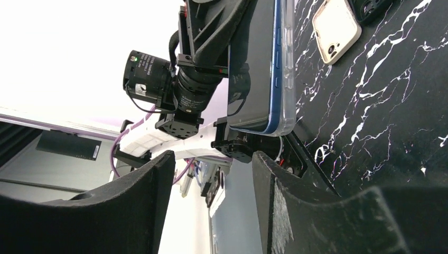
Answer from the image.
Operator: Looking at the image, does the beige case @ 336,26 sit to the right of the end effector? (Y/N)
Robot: Y
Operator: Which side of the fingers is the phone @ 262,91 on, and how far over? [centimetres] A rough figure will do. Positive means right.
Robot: 3
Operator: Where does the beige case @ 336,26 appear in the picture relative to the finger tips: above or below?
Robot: above
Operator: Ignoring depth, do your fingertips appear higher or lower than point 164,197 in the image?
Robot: higher
